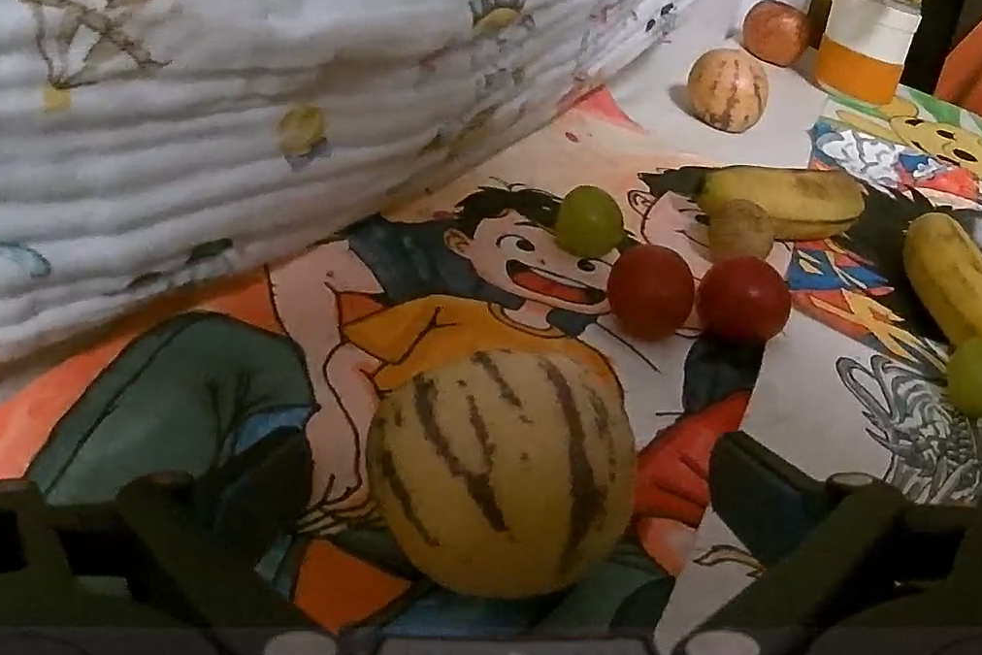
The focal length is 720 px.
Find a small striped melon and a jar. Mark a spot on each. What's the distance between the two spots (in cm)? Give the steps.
Small striped melon: at (729, 90), depth ~ 41.3 cm
Jar: at (867, 47), depth ~ 54.0 cm
Difference across the image ~ 19.0 cm
Depth difference = 54.0 - 41.3 = 12.7 cm
Straight-line distance = sqrt(difference across the image**2 + depth difference**2) = sqrt(19.0**2 + 12.7**2) = 22.9 cm
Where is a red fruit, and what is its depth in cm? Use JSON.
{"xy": [777, 32], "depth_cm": 59.9}
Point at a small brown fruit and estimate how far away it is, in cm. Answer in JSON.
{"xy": [740, 231], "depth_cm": 27.0}
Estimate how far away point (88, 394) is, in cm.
15.1
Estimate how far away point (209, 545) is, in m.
0.077
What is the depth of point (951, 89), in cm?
78.3
